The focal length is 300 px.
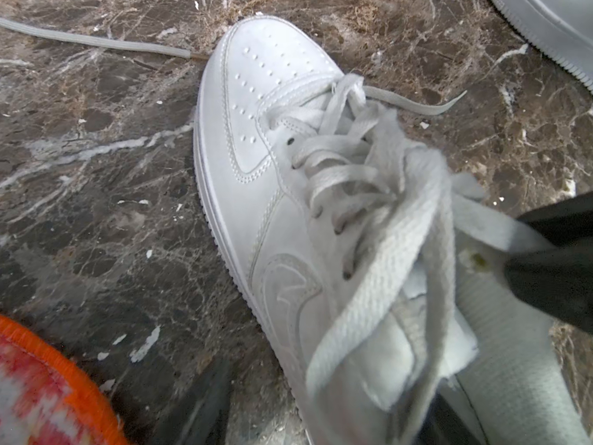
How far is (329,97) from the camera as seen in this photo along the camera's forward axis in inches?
5.27

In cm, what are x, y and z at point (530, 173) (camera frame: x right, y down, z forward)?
(19.2, -3.8, 23.5)

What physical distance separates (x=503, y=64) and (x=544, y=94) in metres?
0.047

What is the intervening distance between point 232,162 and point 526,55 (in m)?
0.318

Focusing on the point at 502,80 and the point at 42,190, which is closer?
the point at 42,190

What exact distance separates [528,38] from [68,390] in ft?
1.434

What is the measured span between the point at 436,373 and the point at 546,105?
12.31 inches

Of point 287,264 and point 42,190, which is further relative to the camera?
point 42,190

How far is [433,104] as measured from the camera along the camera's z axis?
238mm

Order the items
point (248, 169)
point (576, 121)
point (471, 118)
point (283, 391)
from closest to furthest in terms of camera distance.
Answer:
1. point (248, 169)
2. point (283, 391)
3. point (471, 118)
4. point (576, 121)

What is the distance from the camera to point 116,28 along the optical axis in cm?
20.8

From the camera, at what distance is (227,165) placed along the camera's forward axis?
146 millimetres

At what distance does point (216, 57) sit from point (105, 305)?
0.451ft

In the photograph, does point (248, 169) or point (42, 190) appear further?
point (42, 190)

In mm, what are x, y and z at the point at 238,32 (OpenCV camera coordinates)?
(-32, -99, 160)

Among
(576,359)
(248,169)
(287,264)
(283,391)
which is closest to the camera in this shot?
(287,264)

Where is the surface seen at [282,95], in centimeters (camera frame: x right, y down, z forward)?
(-0.7, -5.8, 14.2)

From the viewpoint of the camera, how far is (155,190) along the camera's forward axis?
182 mm

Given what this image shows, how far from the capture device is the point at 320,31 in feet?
0.785

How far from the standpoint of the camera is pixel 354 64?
23.6cm

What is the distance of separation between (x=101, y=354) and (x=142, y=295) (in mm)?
30

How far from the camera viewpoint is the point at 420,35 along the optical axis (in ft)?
0.848

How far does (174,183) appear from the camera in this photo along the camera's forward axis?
0.607ft
